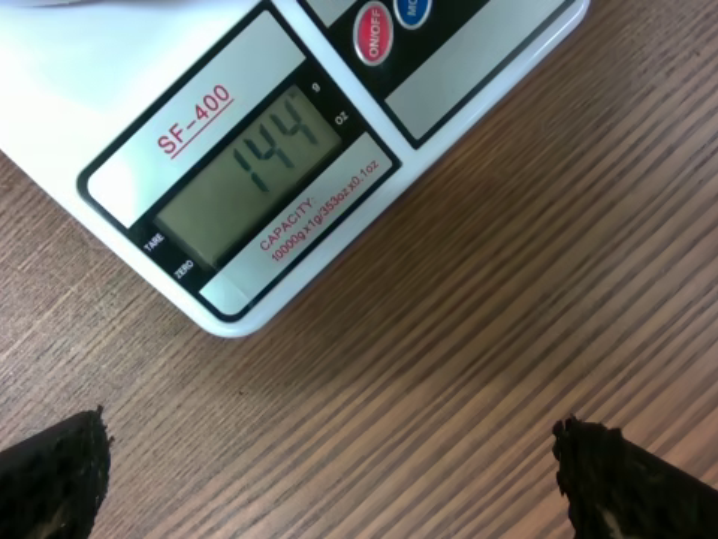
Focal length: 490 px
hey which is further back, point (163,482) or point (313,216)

point (163,482)

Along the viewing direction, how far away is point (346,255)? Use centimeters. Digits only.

15.7

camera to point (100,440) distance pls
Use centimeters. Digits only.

9.4

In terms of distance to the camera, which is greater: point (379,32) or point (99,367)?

point (99,367)

